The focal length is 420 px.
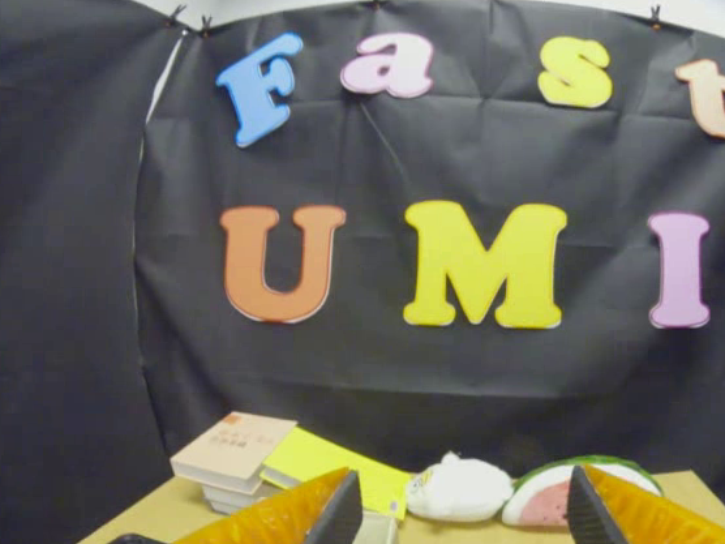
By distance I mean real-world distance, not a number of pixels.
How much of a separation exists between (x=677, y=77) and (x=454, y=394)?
1102 millimetres

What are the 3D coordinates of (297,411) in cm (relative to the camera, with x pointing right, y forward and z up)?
(-16.9, 94.9, -37.1)

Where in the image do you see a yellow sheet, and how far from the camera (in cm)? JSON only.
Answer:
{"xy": [321, 461], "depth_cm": 66.6}

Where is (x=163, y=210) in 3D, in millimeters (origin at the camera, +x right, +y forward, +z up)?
(-556, 1047, 197)

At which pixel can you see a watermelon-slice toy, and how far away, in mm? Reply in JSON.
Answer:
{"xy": [558, 492], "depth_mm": 514}

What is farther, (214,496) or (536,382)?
(536,382)

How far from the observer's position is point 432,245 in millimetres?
896

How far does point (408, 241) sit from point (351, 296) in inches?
7.31

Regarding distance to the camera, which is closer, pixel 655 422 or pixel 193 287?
pixel 655 422

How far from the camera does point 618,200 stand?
0.793m

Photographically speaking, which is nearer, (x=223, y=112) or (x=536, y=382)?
(x=536, y=382)

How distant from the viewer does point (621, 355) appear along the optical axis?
0.757 m

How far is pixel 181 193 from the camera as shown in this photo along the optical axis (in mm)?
1036

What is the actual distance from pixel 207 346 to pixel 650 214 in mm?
1120

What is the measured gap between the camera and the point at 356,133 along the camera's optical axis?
0.956 metres

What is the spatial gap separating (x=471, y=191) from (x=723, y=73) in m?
0.866

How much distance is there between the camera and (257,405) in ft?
3.205

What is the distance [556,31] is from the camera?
85.4 centimetres

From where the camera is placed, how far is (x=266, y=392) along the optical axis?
0.972 metres
